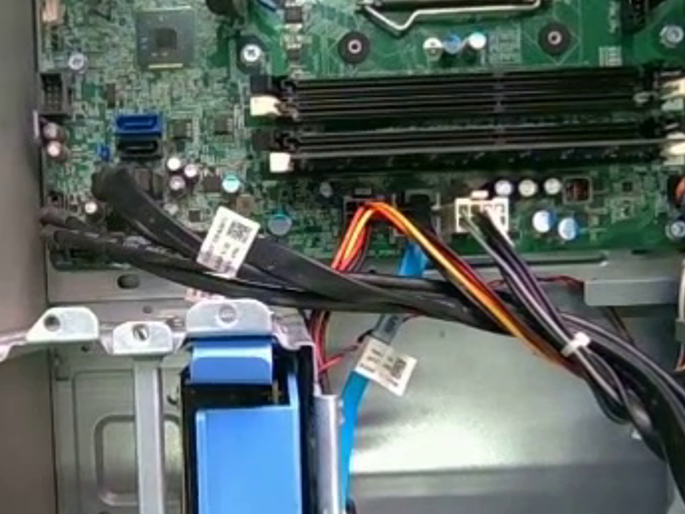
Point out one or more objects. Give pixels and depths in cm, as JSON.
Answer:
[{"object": "disk", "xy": [247, 465], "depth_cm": 14.7}, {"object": "green motherboard", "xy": [406, 28], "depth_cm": 30.5}]

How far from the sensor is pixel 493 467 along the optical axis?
322mm

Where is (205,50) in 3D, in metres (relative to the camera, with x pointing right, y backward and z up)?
(-0.052, -0.300, 0.078)

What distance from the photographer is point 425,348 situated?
322 millimetres

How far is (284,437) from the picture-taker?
0.149 metres

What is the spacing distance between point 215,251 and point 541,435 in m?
0.168

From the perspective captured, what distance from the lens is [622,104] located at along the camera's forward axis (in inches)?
11.96

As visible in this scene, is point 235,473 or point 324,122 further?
point 324,122

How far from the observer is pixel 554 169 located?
306 millimetres

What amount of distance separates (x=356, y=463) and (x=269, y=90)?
0.495ft

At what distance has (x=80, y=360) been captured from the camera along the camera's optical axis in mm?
305

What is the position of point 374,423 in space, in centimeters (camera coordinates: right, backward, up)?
(1.2, -31.9, -6.8)

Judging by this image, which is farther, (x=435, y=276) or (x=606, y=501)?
(x=606, y=501)

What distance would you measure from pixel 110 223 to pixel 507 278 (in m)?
0.142

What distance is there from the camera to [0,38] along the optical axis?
0.829ft

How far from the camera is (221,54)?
300mm

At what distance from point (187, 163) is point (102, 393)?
0.099 m

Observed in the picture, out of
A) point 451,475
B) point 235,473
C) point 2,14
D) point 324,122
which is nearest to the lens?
point 235,473
